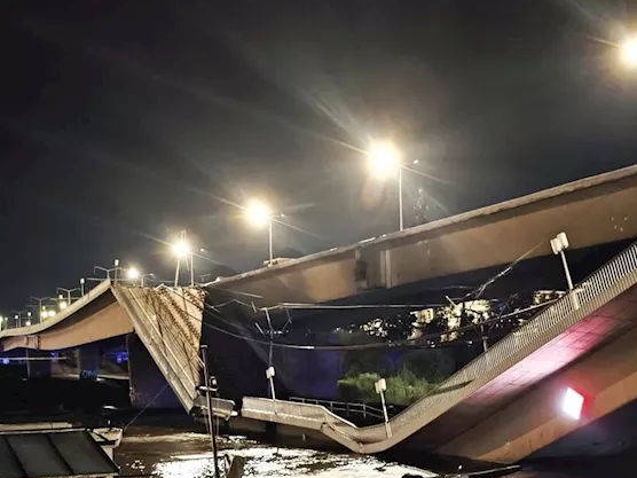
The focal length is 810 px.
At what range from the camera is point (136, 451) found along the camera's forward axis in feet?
150

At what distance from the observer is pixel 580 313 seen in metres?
29.8

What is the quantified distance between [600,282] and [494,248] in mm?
12304

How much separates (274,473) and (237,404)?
15556 mm

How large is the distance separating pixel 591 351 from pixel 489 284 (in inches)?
673

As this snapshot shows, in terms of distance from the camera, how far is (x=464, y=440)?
38453 millimetres

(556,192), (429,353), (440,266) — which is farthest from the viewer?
(429,353)

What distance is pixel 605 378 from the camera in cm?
3399

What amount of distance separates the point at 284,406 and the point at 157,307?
47.7 feet

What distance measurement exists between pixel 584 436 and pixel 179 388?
27.4 m

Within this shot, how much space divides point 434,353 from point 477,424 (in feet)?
58.7

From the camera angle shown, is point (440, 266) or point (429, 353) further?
point (429, 353)

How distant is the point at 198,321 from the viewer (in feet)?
180

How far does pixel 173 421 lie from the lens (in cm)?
6224

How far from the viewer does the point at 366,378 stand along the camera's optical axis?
51.6 meters

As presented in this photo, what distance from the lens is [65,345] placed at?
7739 cm

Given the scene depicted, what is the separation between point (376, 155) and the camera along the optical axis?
156ft

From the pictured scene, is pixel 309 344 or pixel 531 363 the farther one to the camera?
pixel 309 344

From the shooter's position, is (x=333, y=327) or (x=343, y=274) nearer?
(x=343, y=274)

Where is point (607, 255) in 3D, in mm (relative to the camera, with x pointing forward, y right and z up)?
(58116, 20592, -1276)

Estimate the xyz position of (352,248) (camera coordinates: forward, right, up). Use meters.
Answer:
(48.60, 2.01, -0.66)

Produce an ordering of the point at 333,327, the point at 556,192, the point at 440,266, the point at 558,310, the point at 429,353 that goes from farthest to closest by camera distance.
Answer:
the point at 333,327 → the point at 429,353 → the point at 440,266 → the point at 556,192 → the point at 558,310

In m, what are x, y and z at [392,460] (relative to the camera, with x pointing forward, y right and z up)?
(39.09, 3.67, -10.96)
